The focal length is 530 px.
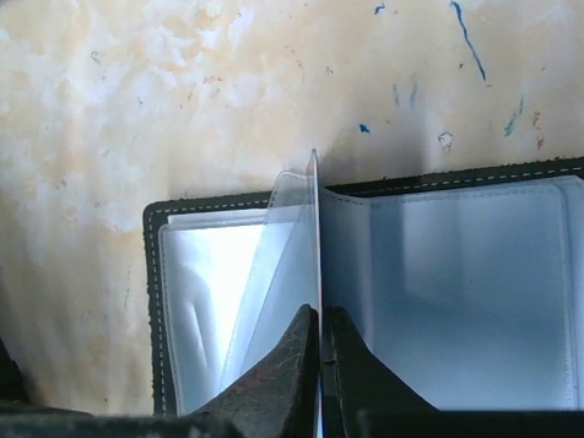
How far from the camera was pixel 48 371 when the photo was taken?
0.250 m

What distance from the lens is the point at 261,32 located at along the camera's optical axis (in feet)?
0.595

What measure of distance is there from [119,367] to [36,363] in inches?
2.21

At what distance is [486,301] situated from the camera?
14.0 centimetres

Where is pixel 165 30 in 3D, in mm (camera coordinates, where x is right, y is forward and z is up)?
(-46, 203, 69)

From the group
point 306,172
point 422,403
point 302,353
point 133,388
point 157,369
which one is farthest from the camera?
point 133,388

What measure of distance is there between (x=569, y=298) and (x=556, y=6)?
7.6 centimetres

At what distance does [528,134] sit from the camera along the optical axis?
0.138 metres

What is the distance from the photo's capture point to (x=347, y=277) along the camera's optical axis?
159 mm

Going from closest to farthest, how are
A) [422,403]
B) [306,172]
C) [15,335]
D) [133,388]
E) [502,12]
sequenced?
[422,403] → [502,12] → [306,172] → [133,388] → [15,335]

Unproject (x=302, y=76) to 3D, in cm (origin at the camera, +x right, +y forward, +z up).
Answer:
(0.4, 17.4, 4.6)

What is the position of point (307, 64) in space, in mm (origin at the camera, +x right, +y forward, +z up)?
(5, 173, 49)

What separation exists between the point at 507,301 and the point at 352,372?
2.53 inches

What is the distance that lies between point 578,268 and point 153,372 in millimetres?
149

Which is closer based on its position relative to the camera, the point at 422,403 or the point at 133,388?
the point at 422,403

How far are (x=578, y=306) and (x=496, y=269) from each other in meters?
0.022

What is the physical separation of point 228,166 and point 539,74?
0.105 m

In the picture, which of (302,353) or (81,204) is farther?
(81,204)

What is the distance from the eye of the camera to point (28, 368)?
10.15 inches

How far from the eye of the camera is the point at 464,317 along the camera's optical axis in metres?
0.143

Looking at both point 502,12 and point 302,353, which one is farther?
point 502,12

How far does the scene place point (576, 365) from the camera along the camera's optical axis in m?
0.129

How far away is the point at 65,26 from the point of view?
0.760 feet
